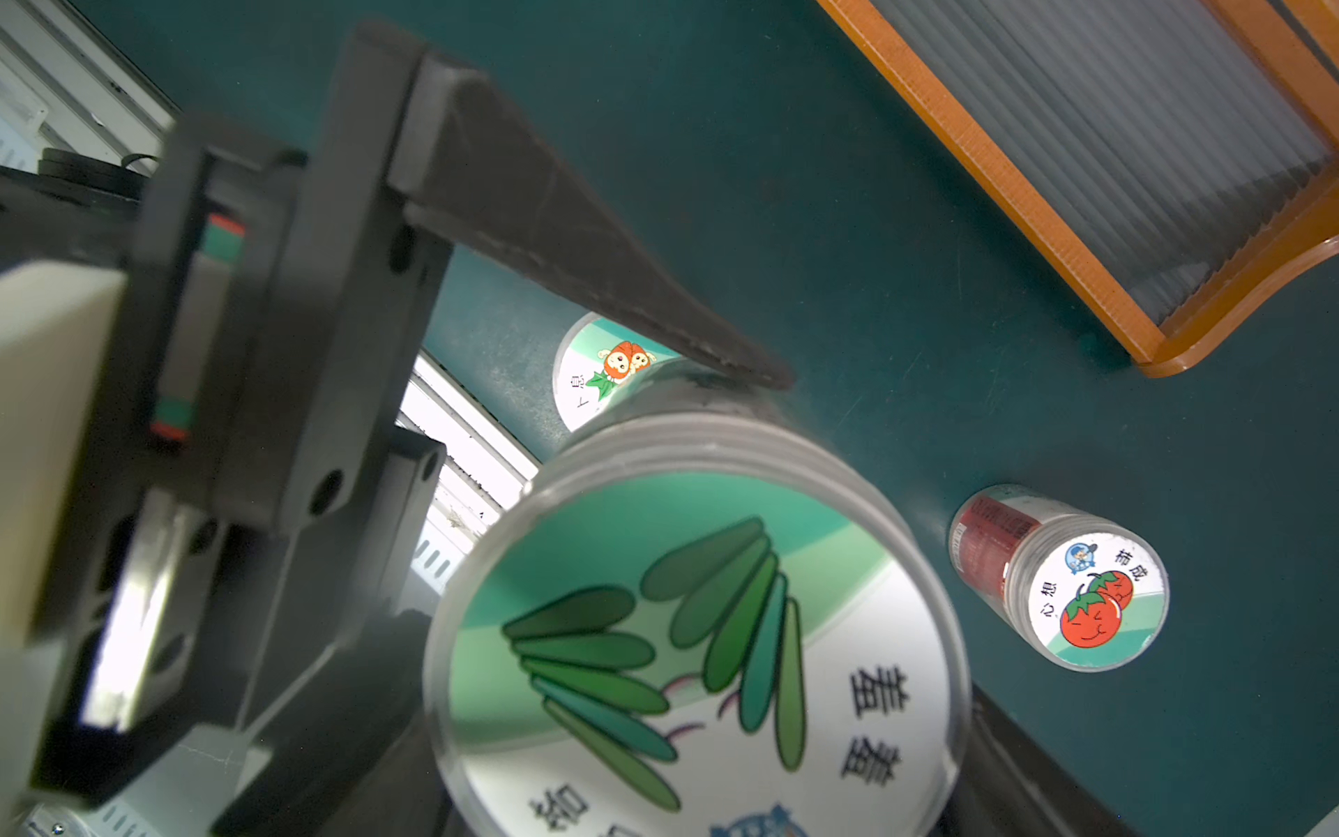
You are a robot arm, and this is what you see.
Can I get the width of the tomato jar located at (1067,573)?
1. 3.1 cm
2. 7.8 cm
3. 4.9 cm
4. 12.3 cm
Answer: 2
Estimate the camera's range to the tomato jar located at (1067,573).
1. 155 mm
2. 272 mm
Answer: 2
